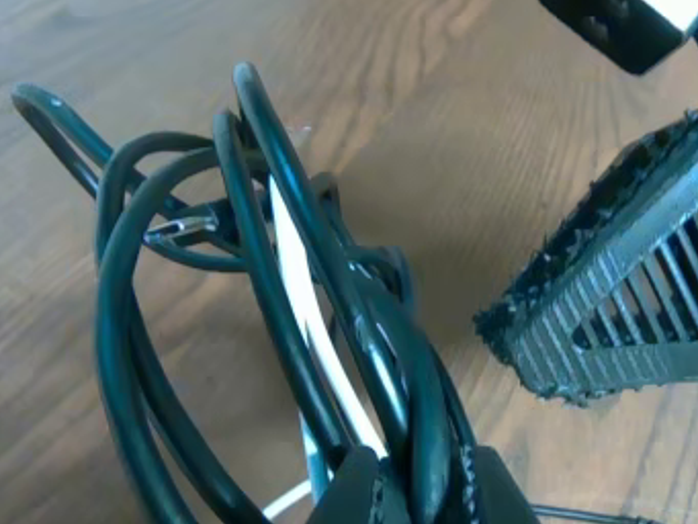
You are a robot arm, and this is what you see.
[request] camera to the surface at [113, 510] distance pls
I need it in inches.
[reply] 12.4
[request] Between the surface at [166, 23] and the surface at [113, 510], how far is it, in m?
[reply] 0.413
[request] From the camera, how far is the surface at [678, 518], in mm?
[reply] 321
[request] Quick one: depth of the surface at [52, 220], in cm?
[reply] 42.6
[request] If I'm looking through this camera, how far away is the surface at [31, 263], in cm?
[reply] 40.4
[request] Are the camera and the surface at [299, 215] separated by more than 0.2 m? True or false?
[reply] false
